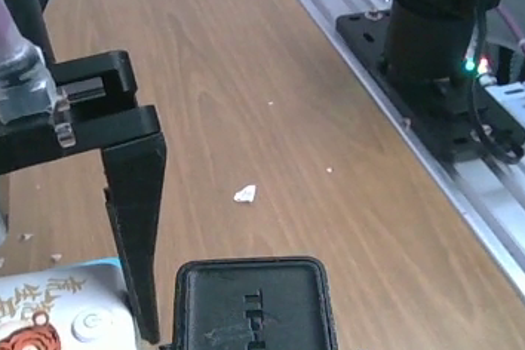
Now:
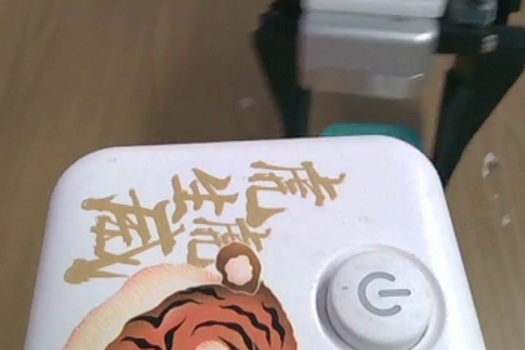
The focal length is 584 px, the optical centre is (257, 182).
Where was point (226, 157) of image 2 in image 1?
moved
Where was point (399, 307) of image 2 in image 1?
moved
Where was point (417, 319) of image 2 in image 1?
moved
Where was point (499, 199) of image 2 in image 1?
hidden
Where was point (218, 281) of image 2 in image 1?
moved
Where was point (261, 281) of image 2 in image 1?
moved
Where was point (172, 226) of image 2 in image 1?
moved
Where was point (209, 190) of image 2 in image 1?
moved
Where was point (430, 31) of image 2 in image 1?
moved
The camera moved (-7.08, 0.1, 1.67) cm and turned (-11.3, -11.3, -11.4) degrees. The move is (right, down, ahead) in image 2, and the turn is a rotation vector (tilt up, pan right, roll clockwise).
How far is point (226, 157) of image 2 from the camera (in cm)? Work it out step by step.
Match in image 1: it moved, so can't triangulate
Depth: about 8.5 cm
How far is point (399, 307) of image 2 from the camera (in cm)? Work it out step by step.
Match in image 1: it moved, so can't triangulate
Depth: about 7.1 cm
